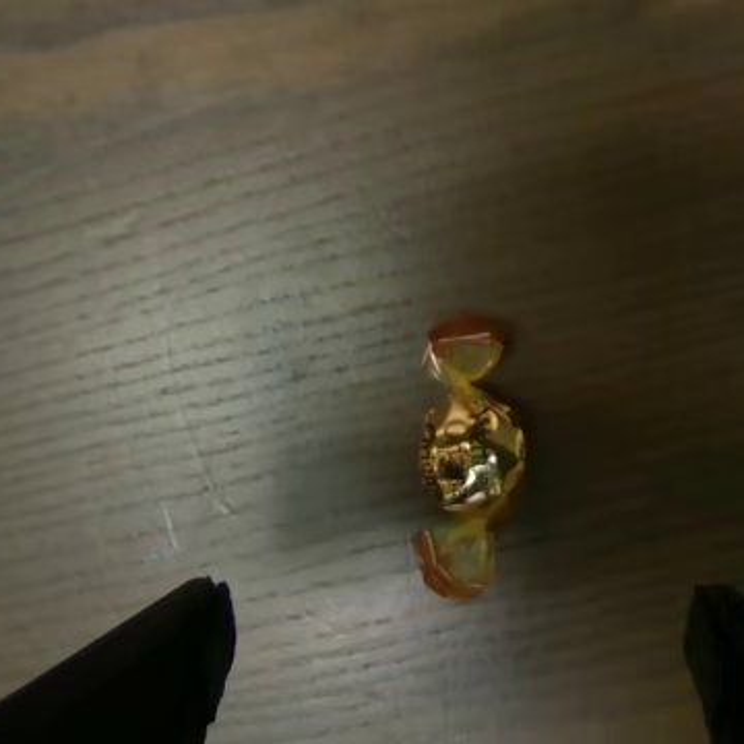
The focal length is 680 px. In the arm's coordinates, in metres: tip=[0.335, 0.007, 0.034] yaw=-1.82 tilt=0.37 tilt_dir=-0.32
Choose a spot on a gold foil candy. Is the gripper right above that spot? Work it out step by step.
Gold foil candy: at (472, 455)
Where the gripper would land: (465, 508)
Error right in the image ≈ 0.001 m
Error up in the image ≈ 0.012 m
Image right, in the arm's axes = (cos(yaw), sin(yaw)) = (cos(-1.82), sin(-1.82)) = (-0.247, -0.969)
Image up, in the arm's axes = (-sin(yaw), cos(yaw)) = (0.969, -0.247)
Move = error right * image right + error up * image up = 0.001 * (-0.247, -0.969) + 0.012 * (0.969, -0.247) = (0.011, -0.004) m
Target = tip + move = (0.335, 0.007) + (0.011, -0.004) = (0.346, 0.003) m
Distance to move = sqrt(0.011^2 + (-0.004)^2) = 0.012 m
Lined up (within 0.02 m)? 0.012 < 0.02, so yes
